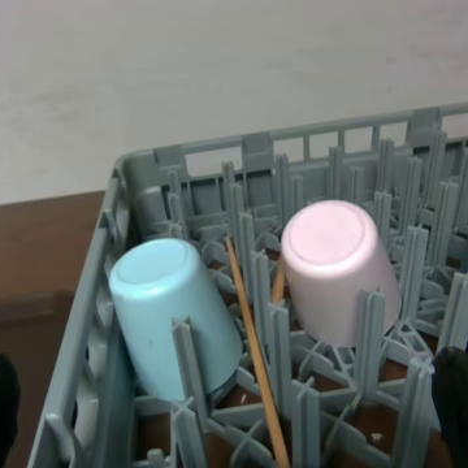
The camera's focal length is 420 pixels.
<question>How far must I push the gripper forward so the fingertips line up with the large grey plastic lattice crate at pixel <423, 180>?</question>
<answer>Approx. 370 mm.</answer>
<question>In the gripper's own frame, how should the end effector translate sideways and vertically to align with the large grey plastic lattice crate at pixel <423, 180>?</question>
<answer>The gripper should go 223 mm right and 67 mm down.</answer>
